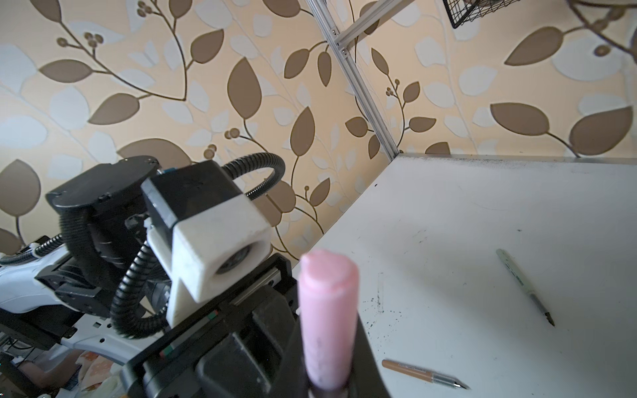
sideways and up-down gripper shift to the brown pen @ column 421, row 373 (inches): 5.7 to the right, 11.2 down
end effector tip to the green pen @ column 503, row 254 distance (inches): 16.5
